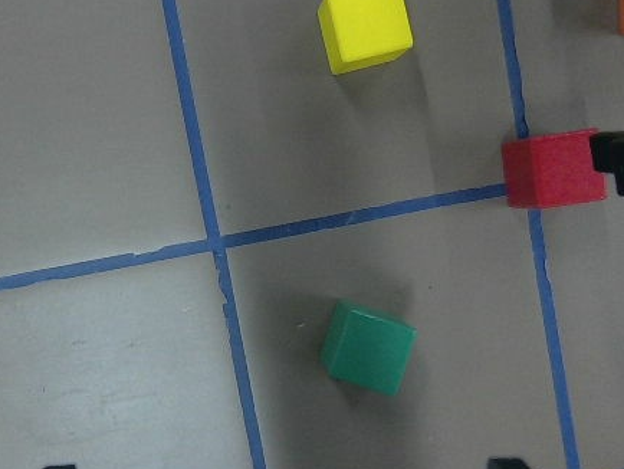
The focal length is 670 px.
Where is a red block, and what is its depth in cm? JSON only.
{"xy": [548, 170], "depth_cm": 45.4}
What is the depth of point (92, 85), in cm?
49.6
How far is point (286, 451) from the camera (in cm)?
51.7
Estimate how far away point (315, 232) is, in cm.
50.5
